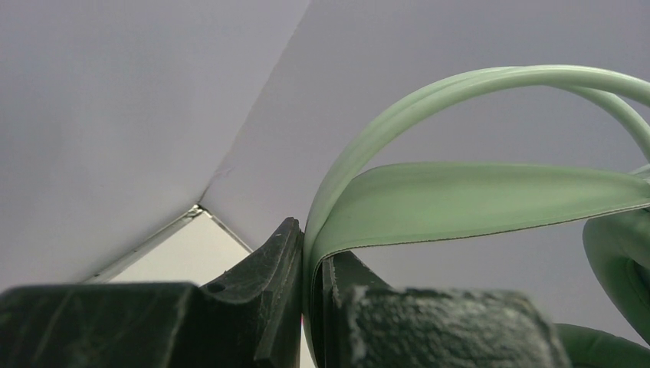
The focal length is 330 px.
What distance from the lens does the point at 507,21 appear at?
17.19 inches

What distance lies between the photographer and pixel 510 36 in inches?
17.40

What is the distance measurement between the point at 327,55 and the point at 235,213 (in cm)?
44.8

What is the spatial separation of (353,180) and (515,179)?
0.183ft

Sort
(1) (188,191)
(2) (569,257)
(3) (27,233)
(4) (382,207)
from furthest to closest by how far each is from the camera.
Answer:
1. (1) (188,191)
2. (2) (569,257)
3. (3) (27,233)
4. (4) (382,207)

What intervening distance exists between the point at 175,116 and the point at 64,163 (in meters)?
0.15

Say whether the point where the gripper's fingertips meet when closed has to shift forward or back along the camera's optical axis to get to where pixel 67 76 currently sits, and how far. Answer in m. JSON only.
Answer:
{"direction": "forward", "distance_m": 0.126}

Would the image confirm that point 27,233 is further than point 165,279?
No

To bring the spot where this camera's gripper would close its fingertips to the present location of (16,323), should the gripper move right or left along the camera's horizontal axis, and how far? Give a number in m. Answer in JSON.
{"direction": "left", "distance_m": 0.025}

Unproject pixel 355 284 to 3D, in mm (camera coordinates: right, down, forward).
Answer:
(8, 23, 78)

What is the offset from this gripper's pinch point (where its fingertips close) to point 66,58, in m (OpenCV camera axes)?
(-0.201, -0.121, 0.114)

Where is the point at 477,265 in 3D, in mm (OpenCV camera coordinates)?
(290, 145, 618)

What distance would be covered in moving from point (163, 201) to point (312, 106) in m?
0.35

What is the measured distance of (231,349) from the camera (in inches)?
1.82

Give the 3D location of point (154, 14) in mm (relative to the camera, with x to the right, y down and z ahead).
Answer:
(-156, -160, 303)

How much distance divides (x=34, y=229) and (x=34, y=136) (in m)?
0.16

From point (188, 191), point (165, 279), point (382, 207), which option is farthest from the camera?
point (188, 191)

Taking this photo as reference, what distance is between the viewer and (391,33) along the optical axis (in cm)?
49.8

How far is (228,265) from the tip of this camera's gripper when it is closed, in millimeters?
687

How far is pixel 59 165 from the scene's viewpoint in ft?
1.13

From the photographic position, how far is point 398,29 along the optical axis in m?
0.49

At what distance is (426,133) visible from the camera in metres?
0.55

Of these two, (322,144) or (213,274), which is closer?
(322,144)

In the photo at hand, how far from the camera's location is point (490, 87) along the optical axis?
104 millimetres

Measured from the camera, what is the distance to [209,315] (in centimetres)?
3.8

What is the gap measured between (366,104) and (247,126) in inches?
10.40
